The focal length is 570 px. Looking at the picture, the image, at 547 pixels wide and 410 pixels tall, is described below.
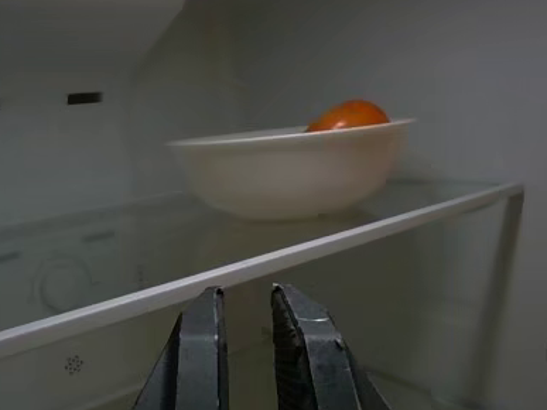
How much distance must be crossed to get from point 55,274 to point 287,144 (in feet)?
0.871

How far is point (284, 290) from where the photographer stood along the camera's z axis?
0.330 ft

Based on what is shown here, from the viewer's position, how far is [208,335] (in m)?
0.083

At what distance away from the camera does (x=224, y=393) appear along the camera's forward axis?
0.243ft

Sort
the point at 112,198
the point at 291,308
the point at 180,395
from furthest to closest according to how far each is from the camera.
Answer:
the point at 112,198 → the point at 291,308 → the point at 180,395

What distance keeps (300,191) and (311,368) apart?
0.257 meters

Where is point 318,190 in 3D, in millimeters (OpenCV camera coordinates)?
(25, -8, 334)

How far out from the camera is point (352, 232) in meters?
0.274

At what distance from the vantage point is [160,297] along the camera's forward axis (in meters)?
0.213

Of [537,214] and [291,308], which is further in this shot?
[537,214]

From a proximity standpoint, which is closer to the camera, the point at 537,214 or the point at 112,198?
the point at 537,214

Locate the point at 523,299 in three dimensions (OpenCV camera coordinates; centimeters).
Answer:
(17.1, 6.5, 40.6)

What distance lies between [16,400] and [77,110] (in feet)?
0.832

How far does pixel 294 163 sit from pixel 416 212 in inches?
2.78

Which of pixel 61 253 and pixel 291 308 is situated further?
pixel 61 253

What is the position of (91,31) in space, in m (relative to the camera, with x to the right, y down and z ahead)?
(-0.121, -0.115, 0.370)

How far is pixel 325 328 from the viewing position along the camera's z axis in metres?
0.087

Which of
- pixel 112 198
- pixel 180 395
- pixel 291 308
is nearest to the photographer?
pixel 180 395

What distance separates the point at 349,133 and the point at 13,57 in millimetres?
230

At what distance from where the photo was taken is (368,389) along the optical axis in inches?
3.04

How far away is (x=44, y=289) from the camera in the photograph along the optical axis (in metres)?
0.465

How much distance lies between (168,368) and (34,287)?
1.404 ft

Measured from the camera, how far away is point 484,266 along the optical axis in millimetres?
423
